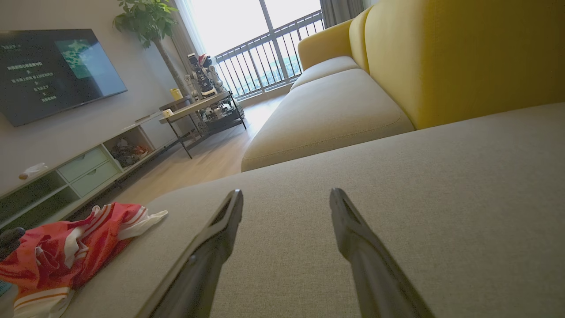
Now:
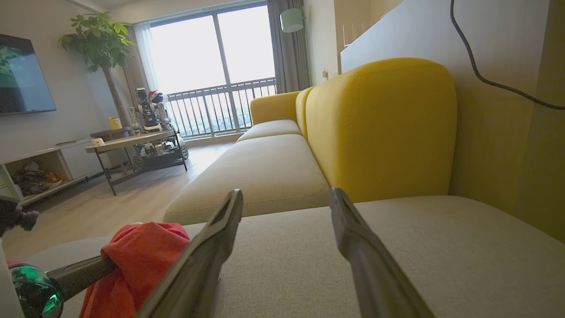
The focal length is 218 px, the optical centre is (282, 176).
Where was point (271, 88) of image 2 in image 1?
[317, 25]
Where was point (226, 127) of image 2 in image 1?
[275, 79]
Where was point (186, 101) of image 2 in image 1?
[233, 59]
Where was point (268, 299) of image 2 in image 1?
[370, 213]
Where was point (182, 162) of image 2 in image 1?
[241, 121]
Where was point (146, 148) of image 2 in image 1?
[207, 114]
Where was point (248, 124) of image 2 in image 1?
[297, 72]
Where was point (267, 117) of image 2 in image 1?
[317, 59]
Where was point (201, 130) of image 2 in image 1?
[252, 88]
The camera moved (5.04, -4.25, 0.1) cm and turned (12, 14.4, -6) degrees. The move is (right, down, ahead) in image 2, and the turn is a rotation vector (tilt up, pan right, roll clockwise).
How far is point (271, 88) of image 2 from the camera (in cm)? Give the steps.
Match in image 1: (317, 25)
Lens distortion: small
Corrected for the turn = (317, 25) rotated by (-12, -14.4, 6) degrees = (272, 88)
Parallax in x = 272 − 271 = 1 px, too small to triangulate
Estimated depth ≈ 382.2 cm
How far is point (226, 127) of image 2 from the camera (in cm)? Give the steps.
Match in image 1: (275, 79)
Lens distortion: small
Corrected for the turn = (275, 79) rotated by (-12, -14.4, 6) degrees = (229, 125)
Parallax in x = 229 − 226 = 3 px, too small to triangulate
Estimated depth ≈ 408.2 cm
